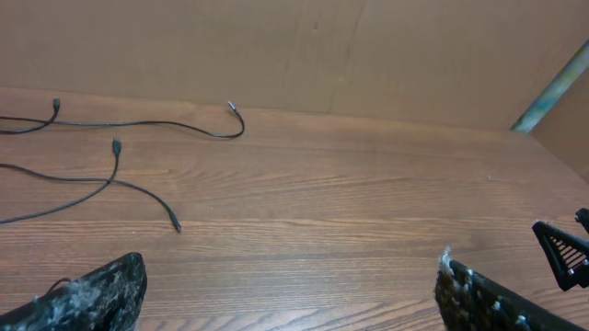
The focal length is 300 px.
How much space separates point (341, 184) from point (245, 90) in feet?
1.159

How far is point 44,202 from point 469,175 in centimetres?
91.0

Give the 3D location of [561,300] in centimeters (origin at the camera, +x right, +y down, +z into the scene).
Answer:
(48.4, 24.4, 53.9)

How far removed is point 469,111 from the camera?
37.35 inches

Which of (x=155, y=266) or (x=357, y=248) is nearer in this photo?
(x=155, y=266)

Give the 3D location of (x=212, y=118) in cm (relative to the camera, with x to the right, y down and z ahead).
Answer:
(-20.5, -11.8, 73.4)

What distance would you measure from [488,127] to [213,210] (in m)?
0.956

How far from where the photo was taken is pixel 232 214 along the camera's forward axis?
532 millimetres

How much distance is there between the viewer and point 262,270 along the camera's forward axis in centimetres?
46.5

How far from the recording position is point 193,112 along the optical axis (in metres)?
0.735

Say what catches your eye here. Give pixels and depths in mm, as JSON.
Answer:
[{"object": "pale green post", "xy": [552, 87], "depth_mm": 935}]

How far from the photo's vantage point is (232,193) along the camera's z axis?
56.9 centimetres

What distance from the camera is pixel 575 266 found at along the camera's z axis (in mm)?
364

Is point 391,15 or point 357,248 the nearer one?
point 357,248

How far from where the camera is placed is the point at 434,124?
3.113 ft

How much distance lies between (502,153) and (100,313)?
1069 mm

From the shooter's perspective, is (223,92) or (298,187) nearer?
(298,187)

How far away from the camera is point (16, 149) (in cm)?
54.1
